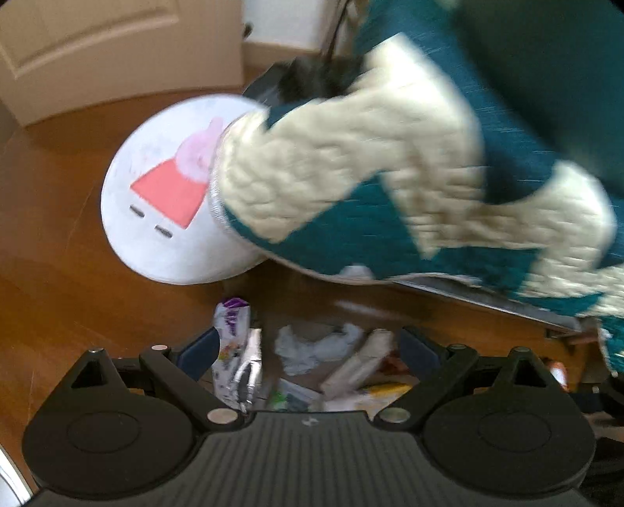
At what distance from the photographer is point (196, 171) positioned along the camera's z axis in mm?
329

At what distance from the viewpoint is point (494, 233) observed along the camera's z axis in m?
0.183

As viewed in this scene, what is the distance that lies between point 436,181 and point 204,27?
1.904 feet

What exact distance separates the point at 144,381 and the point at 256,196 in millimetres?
135

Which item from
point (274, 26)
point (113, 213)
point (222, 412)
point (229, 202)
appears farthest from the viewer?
point (274, 26)

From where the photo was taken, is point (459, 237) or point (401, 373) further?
point (401, 373)

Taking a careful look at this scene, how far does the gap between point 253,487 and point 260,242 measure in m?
0.203

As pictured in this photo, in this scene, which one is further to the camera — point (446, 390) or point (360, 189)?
point (360, 189)

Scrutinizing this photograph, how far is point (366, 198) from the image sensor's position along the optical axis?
172 millimetres

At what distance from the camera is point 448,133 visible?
0.409 feet

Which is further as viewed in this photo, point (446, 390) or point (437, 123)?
point (437, 123)

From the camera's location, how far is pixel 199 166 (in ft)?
1.086

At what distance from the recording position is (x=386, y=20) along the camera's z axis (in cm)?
14.7

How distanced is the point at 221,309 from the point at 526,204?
389 mm

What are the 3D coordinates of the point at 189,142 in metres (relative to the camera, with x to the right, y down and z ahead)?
(-0.159, -0.145, 0.340)

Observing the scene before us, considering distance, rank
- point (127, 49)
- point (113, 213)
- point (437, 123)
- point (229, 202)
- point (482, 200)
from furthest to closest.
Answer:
point (127, 49) > point (113, 213) > point (229, 202) > point (482, 200) > point (437, 123)

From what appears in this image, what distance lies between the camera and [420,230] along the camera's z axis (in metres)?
0.207

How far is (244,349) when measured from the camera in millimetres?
389

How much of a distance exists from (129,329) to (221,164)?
386 millimetres

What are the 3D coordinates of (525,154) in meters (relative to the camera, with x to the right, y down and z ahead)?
(0.114, -0.053, 0.120)

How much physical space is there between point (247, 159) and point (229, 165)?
17mm

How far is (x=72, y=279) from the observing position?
1.375 ft

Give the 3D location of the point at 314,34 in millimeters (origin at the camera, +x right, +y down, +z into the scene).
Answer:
(8, -499, 534)
